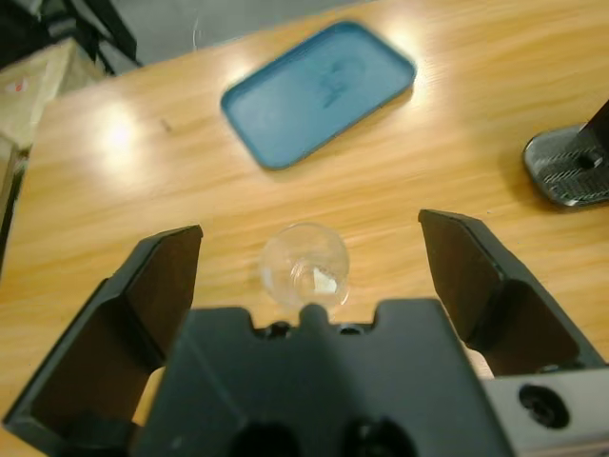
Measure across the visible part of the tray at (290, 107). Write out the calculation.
Real size ≈ 24.0 cm
Edges: (241, 140), (386, 43)
Apparent size = √((386 - 241)² + (140 - 43)²) = 174 px
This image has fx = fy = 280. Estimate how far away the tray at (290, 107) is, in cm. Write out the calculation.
Depth = focal length · real size / apparent size = 280 · 24.0 / 174 = 38.6 cm
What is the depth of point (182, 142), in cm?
40.5
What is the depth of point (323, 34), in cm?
41.7
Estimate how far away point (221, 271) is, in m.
0.327
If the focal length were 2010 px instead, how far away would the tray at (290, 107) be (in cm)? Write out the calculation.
Depth = focal length · real size / apparent size = 2010 · 24.0 / 174 = 277.2 cm
